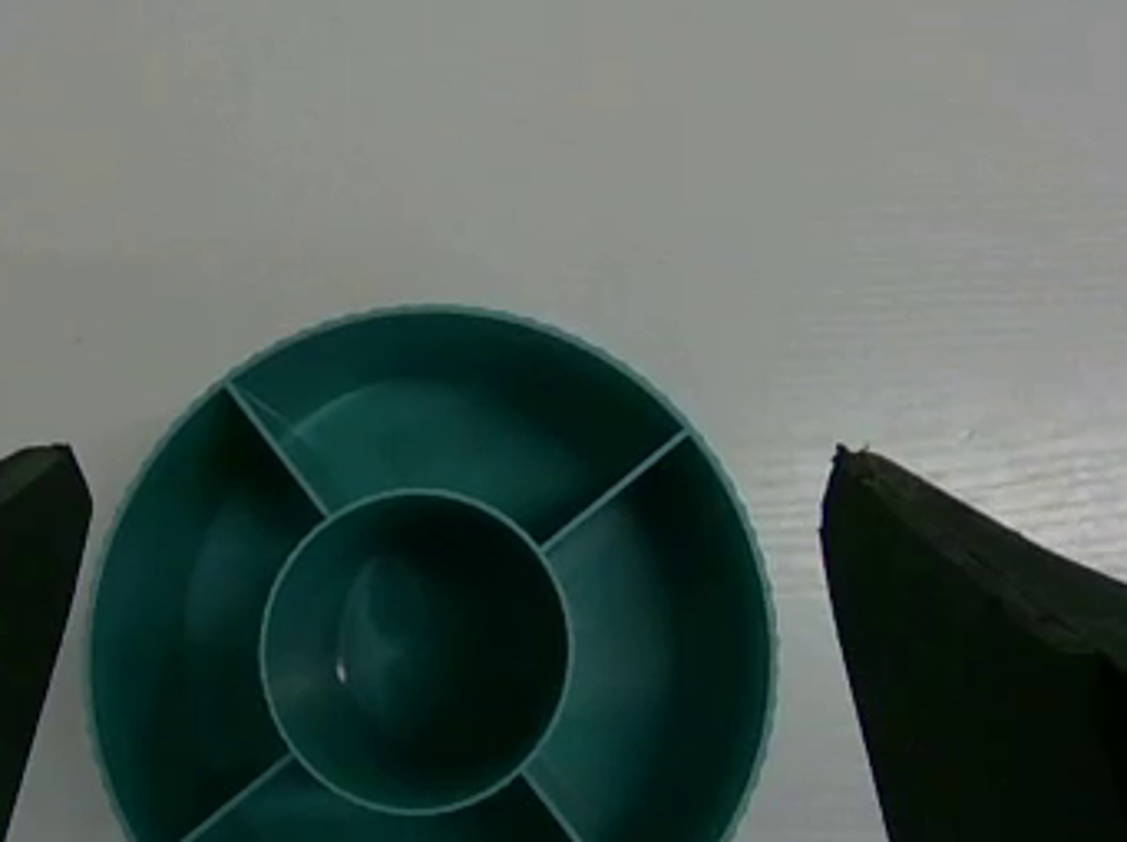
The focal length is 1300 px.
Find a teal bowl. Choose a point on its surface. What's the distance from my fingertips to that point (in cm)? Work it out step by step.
Where the fingertips would meet: pixel (439, 479), depth ≈ 14.9 cm
Teal bowl: pixel (431, 629), depth ≈ 33.3 cm
Forward = object depth − fingertip depth = 33.3 − 14.9 = 18.4 cm
Right of the fingertips ≈ -1.0 cm
Down from the fingertips ≈ 6.2 cm
Distance = √(forward² + right² + down²) = √(18.4² + (-1.0)² + 6.2²) = 19.4 cm
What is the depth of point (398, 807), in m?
0.24
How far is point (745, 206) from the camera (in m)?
0.39
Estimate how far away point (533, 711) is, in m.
0.27
